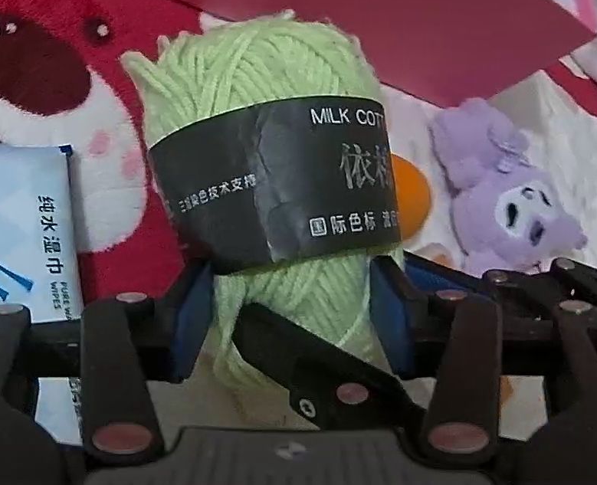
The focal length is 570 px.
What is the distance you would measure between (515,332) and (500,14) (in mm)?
202

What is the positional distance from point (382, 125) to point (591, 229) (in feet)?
0.97

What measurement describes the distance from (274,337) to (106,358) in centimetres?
6.1

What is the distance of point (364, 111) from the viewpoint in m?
0.15

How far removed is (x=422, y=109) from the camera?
32.3 cm

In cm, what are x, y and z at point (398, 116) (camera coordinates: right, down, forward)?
(5.6, -6.9, 31.2)

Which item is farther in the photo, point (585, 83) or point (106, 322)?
point (585, 83)

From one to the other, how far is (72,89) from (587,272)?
0.20 m

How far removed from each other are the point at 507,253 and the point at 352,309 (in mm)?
168

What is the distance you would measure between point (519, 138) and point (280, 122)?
214mm

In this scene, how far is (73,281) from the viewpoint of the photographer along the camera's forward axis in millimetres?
176

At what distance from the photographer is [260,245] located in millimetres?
144

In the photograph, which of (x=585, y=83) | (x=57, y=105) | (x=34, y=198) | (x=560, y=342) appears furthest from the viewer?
(x=585, y=83)

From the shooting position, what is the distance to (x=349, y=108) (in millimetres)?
151

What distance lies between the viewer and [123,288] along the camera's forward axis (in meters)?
0.20

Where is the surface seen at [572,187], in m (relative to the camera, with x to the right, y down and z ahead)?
(0.200, -0.034, 0.385)

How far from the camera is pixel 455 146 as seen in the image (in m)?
0.30

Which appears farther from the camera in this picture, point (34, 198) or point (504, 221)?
point (504, 221)

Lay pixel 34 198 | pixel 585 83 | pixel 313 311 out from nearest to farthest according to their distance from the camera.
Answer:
1. pixel 313 311
2. pixel 34 198
3. pixel 585 83

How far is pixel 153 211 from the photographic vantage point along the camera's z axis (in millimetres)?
216

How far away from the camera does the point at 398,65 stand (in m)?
0.29

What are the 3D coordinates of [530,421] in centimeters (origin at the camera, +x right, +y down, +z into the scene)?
(12.6, 10.3, 28.7)

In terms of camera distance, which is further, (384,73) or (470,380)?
(384,73)
